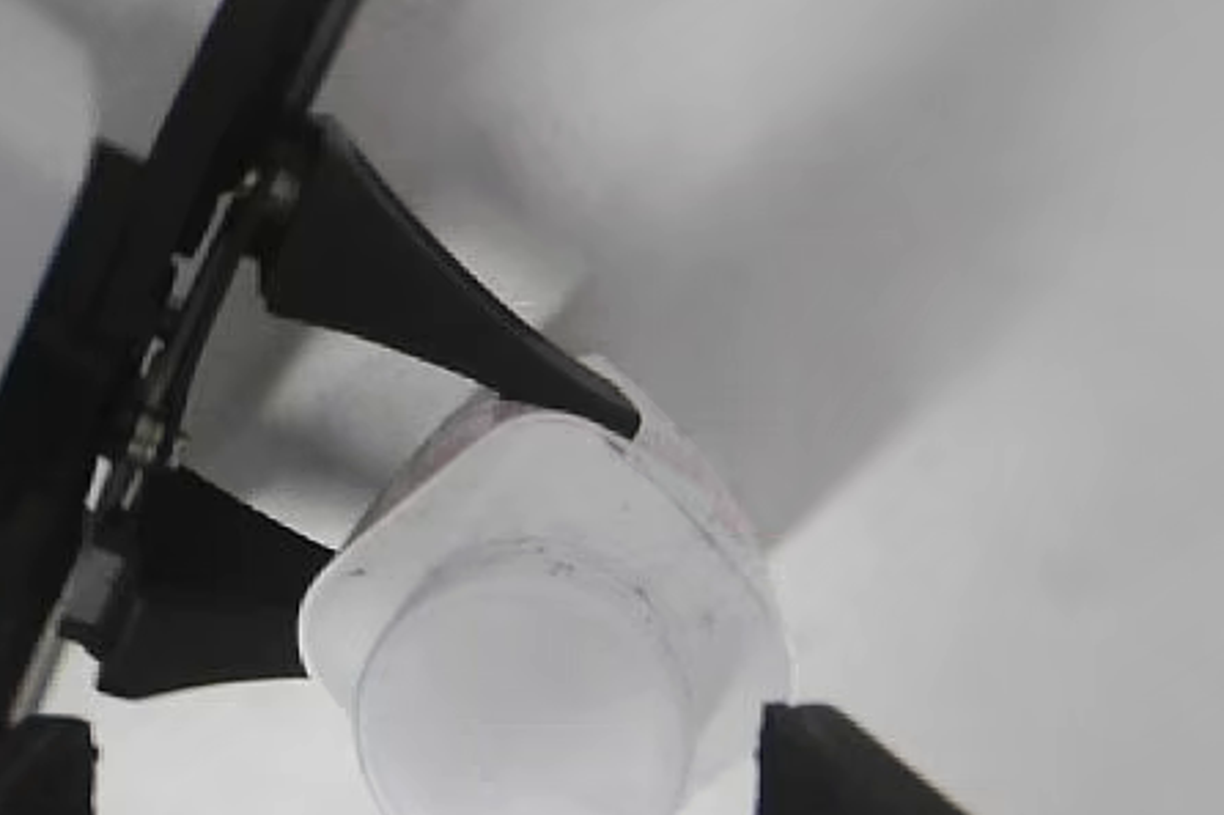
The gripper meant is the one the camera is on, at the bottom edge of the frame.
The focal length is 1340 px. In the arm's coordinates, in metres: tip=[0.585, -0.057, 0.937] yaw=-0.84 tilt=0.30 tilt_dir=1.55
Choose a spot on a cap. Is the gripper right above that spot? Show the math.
Cap: at (522, 714)
Going straight down, the gripper lands at: (493, 669)
Error right in the image ≈ 0.003 m
Error up in the image ≈ -0.005 m
Image right, in the arm's axes = (cos(yaw), sin(yaw)) = (cos(-0.84), sin(-0.84)) = (0.667, -0.745)
Image up, in the arm's axes = (-sin(yaw), cos(yaw)) = (0.745, 0.667)
Move = error right · image right + error up · image up = 0.003 · (0.667, -0.745) + (-0.005) · (0.745, 0.667) = (-0.002, -0.006) m
Goal = tip + move = (0.585, -0.057) + (-0.002, -0.006) = (0.583, -0.063) m
Distance to move = √((-0.002)² + (-0.006)²) = 0.006 m
Lined up (within 0.02 m)? 0.006 < 0.02, so yes
